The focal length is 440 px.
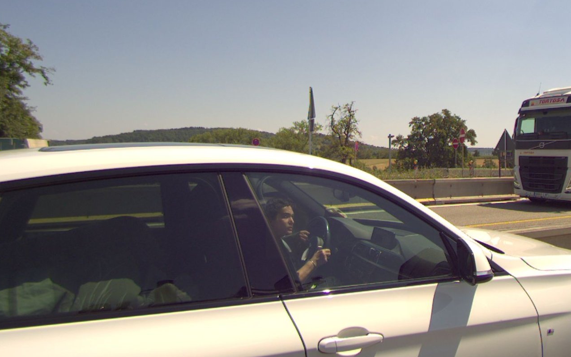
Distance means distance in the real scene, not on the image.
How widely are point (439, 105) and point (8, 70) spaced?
189 ft

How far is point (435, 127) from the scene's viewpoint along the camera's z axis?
68.9 m

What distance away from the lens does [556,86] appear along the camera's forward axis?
14.4 metres

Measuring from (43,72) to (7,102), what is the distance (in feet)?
21.3

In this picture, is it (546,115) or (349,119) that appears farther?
(349,119)

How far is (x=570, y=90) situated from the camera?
13.0 m

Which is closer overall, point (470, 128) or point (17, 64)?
point (17, 64)

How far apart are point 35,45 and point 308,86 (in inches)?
1752

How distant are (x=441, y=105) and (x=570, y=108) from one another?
198 feet

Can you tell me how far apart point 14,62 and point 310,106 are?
4657 cm

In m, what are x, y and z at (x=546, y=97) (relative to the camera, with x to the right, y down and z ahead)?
(8.71, -2.58, 13.59)

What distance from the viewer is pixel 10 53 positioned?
46.3 metres

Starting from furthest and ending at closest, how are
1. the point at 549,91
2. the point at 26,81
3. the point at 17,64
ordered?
the point at 26,81 → the point at 17,64 → the point at 549,91

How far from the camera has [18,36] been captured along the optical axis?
4873 centimetres

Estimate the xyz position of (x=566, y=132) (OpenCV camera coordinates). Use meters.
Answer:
(8.83, -1.37, 12.78)

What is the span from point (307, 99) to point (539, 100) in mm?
7879

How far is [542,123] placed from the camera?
14870 mm

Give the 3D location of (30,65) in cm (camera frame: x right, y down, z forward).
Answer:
(-2655, -1156, 4996)

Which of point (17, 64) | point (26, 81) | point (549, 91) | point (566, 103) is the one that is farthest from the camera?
point (26, 81)

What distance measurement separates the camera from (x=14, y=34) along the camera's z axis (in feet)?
148

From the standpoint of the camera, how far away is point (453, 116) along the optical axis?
237 ft

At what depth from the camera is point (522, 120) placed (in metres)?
14.7

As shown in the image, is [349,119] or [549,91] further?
[349,119]
